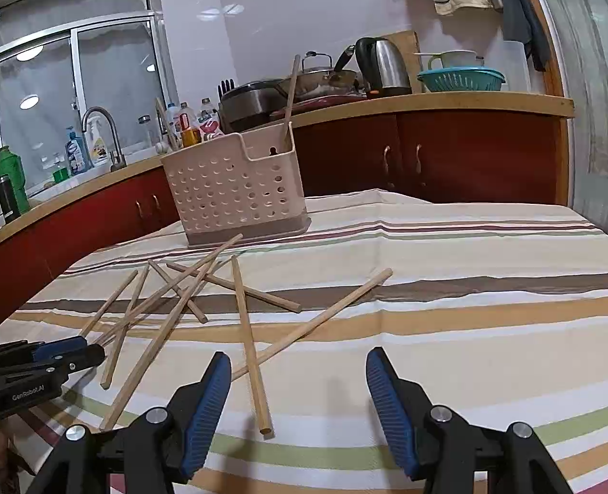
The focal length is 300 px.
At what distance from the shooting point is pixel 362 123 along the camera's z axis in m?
0.688

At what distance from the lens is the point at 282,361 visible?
17.1 cm

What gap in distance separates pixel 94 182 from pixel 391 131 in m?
0.868

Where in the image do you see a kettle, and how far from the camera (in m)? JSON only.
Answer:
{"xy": [383, 68], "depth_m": 0.733}

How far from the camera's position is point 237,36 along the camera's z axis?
5.039 feet

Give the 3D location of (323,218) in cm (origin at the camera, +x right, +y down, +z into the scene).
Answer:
(2.8, -4.0, 41.8)

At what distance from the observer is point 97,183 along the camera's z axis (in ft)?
2.465

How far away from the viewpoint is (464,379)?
127 millimetres

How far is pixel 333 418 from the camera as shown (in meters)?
0.125

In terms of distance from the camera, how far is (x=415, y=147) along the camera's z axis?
628mm

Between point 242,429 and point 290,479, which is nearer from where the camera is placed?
point 290,479

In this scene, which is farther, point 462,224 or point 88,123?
point 88,123

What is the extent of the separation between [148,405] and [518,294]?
0.270 meters

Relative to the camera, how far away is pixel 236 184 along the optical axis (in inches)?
14.29

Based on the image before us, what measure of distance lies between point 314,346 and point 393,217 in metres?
0.246

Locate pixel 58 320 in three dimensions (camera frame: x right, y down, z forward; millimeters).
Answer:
(-340, 88, 291)

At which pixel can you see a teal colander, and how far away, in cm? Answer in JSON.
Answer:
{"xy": [462, 80], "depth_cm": 69.0}

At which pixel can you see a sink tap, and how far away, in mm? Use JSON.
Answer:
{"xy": [114, 137], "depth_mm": 1120}

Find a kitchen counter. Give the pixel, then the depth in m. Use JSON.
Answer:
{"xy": [440, 102], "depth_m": 0.529}

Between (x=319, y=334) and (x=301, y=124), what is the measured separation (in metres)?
0.752

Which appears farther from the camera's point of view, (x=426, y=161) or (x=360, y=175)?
(x=360, y=175)
